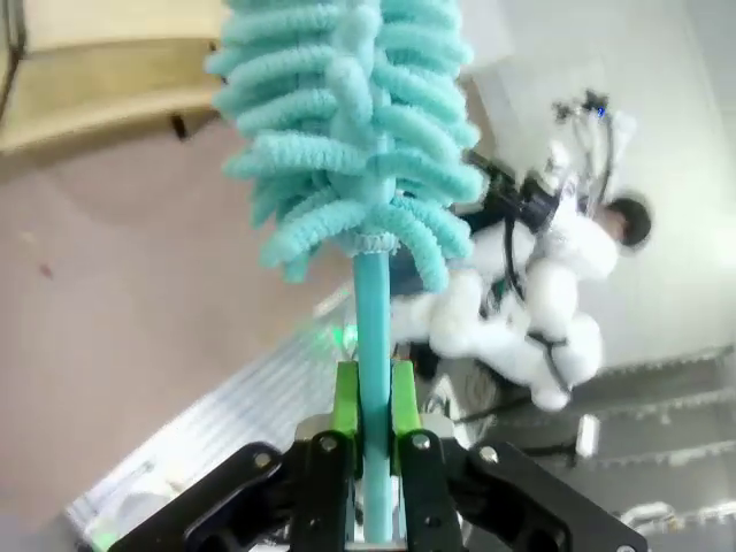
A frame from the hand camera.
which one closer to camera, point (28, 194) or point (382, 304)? Point (382, 304).
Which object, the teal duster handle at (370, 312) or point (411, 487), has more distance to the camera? The teal duster handle at (370, 312).
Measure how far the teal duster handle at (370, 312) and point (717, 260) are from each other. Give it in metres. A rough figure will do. About 3.99 metres.
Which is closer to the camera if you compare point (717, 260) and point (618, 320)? Point (717, 260).
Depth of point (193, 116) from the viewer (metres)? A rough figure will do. About 0.73 metres.
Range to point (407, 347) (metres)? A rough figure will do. About 1.28 metres.
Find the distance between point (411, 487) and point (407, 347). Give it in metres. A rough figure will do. About 1.21 metres.
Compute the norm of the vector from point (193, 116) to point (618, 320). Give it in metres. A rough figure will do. About 3.89 metres.
